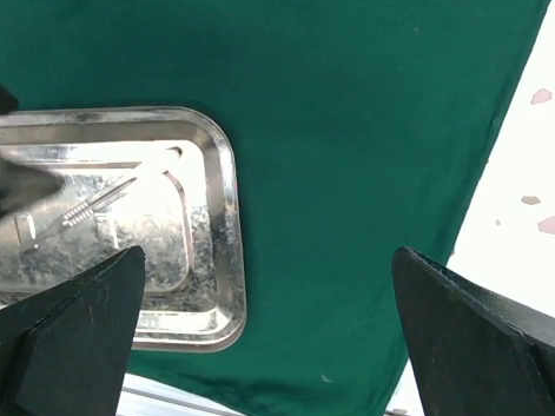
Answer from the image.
<question>How far does the arm still need to advance before the fingertips are even with the cloth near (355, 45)? No need to be exact. Tell me briefly.</question>
<answer>6 inches in the pointing direction.</answer>
<question>what's the forward distance to the tray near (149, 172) from the fingertips along the gripper's pointing direction
No need to be exact. Tell me briefly.</question>
<answer>5 inches forward.</answer>
<question>Please say if the cloth is on the left or right of the tool. Tell me briefly.</question>
<answer>Easy: right.</answer>
<question>How far to the side of the end effector does the tray lie? No need to be exact. Tell me briefly.</question>
<answer>It comes to 3 inches left.</answer>
